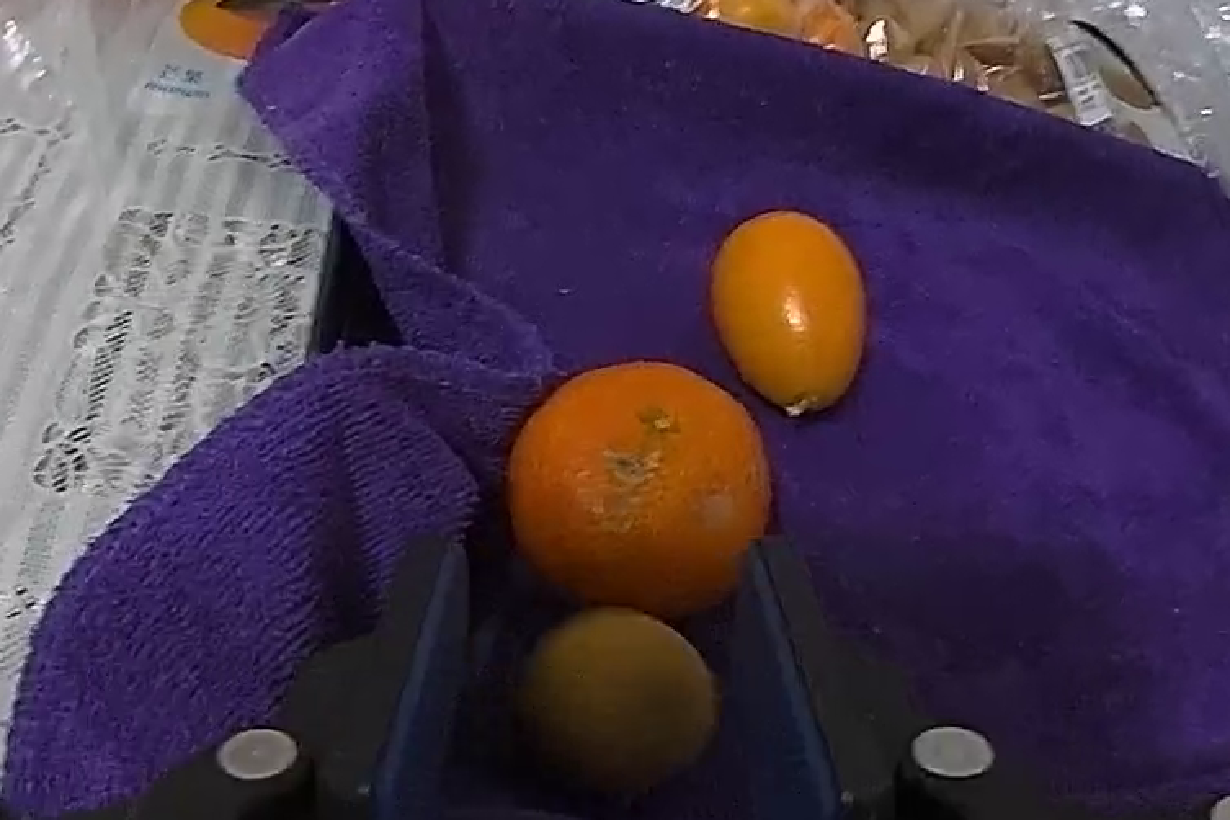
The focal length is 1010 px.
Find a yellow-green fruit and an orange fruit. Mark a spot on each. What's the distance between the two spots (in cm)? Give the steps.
Yellow-green fruit: pixel (613, 696), depth ≈ 12.3 cm
Orange fruit: pixel (639, 482), depth ≈ 14.3 cm
Gap across the image ≈ 2.5 cm
Depth gap = 14.3 − 12.3 = 2.0 cm
Total distance = √(gap across the image² + depth gap²) = √(2.5² + 2.0²) = 3.2 cm
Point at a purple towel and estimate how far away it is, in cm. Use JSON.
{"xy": [1057, 503], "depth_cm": 20.4}
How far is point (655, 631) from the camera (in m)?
0.133
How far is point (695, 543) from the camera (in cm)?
14.4
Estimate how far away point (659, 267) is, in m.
0.226
